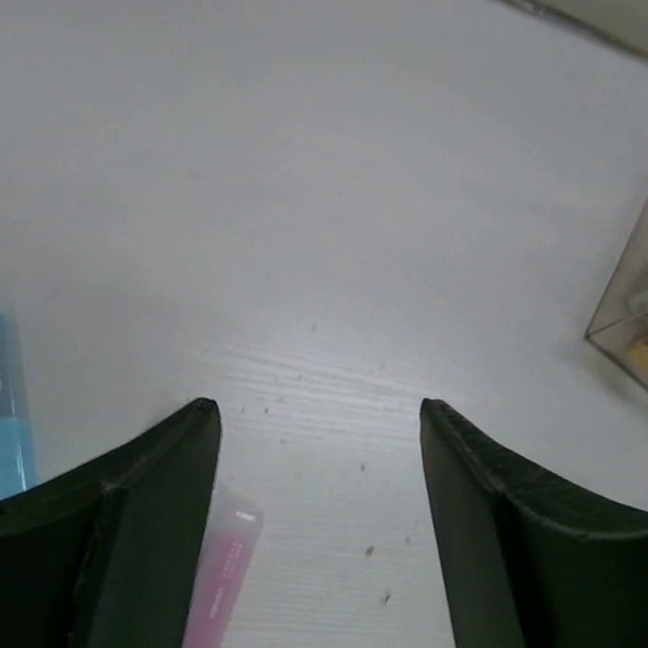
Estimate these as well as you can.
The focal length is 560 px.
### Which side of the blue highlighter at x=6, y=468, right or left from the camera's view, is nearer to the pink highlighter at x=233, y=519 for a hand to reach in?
right

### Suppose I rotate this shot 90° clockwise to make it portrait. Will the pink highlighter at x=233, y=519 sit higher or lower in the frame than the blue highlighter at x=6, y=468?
lower

